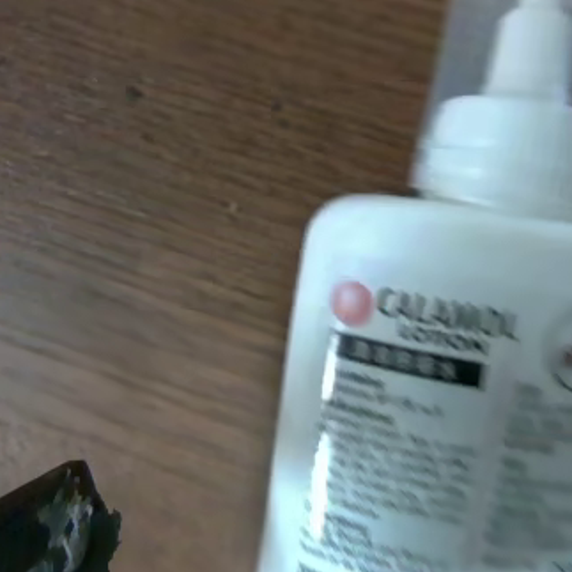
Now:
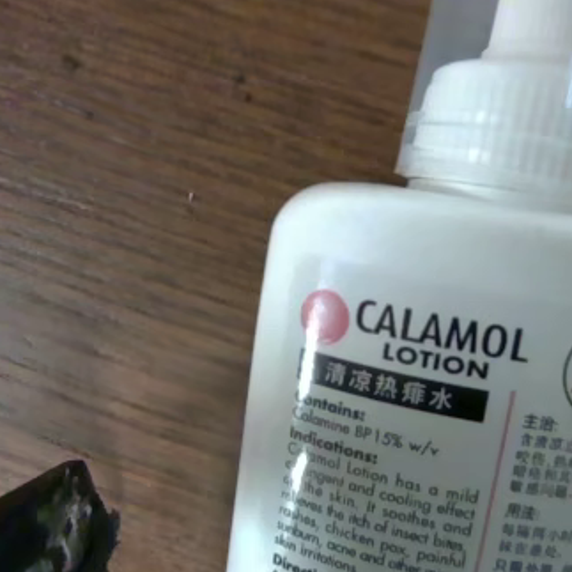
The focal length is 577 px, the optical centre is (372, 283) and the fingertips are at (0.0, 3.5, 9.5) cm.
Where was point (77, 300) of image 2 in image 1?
[130, 294]
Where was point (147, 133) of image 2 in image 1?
[197, 153]
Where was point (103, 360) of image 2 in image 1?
[153, 347]
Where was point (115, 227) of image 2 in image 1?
[167, 232]
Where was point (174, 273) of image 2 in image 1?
[217, 272]
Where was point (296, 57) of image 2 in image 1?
[325, 89]
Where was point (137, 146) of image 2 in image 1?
[187, 163]
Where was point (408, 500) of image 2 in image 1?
[420, 455]
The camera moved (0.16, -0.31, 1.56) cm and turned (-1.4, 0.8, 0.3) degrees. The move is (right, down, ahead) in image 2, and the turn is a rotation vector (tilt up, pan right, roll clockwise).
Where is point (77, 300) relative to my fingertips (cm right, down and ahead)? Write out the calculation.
In image 1: (130, 294)
Lens distortion: small
Without the rotation = (130, 294) rotated by (1.4, -0.8, -0.3) degrees = (121, 281)
Disparity in x = 121 − 77 = 44 px
Pixels from centre = 121 − 372 = -251 px
Depth = (focal length × move right − pixels from centre × move ahead) / disparity = (577 × 0.16 − (-251) × 1.56) / 44 = (92.32 − (-391.56)) / 44 = 483.88 / 44 = 11.0 cm
Right of the camera = (x − centre x) × depth / focal length = (77 − 372) × 11.0 / 577 = -5.6 cm
Down from the camera = (y − centre y) × depth / focal length = (300 − 283) × 11.0 / 577 = 0.3 cm
From the fingertips = (right, down, depth) − fingertips = (-5.6, 0.3, 11.0) − (0.0, 3.5, 9.5) = (-5.6, -3.2, 1.5) cm
Would closing now pinch that exact spot? no
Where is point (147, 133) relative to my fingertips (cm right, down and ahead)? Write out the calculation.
In image 1: (197, 153)
Lens distortion: small
Without the rotation = (197, 153) rotated by (1.4, -0.8, -0.3) degrees = (186, 138)
Disparity in x = 186 − 147 = 39 px
Pixels from centre = 186 − 372 = -186 px
Depth = (focal length × move right − pixels from centre × move ahead) / disparity = (577 × 0.16 − (-186) × 1.56) / 39 = (92.32 − (-290.16)) / 39 = 382.48 / 39 = 9.8 cm
Right of the camera = (x − centre x) × depth / focal length = (147 − 372) × 9.8 / 577 = -3.8 cm
Down from the camera = (y − centre y) × depth / focal length = (133 − 283) × 9.8 / 577 = -2.5 cm
From the fingertips = (right, down, depth) − fingertips = (-3.8, -2.5, 9.8) − (0.0, 3.5, 9.5) = (-3.8, -6.0, 0.3) cm
Would closing now pinch that exact spot? no
